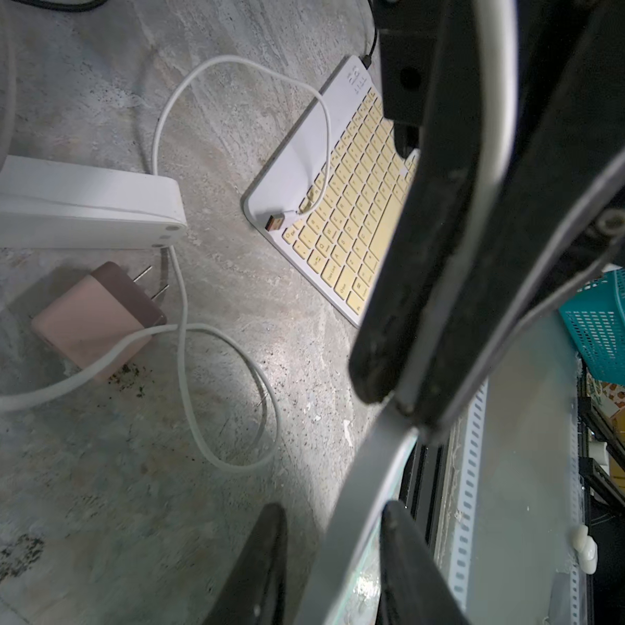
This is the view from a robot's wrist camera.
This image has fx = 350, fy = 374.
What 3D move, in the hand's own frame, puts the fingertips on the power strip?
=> The fingertips need to go 13.1 centimetres left, 6.3 centimetres up and 8.1 centimetres forward.
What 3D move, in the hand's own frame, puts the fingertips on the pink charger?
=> The fingertips need to go 11.4 centimetres left, 1.0 centimetres up and 9.1 centimetres forward.
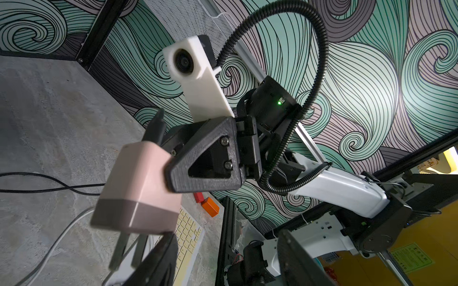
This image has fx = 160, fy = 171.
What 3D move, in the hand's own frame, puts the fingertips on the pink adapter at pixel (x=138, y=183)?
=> The fingertips need to go 4.4 centimetres left, 3.6 centimetres up and 0.2 centimetres forward.
